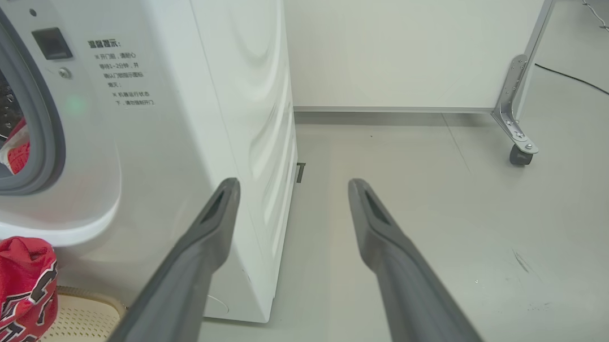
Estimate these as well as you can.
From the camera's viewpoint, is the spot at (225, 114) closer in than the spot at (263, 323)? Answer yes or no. Yes.
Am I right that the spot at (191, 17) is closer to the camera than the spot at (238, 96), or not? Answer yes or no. Yes.
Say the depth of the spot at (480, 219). 60.0 centimeters.
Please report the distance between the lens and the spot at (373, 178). 70.1 centimeters.
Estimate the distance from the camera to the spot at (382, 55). 72.2 centimeters.
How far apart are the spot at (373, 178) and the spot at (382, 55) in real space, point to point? 31.9 centimeters.
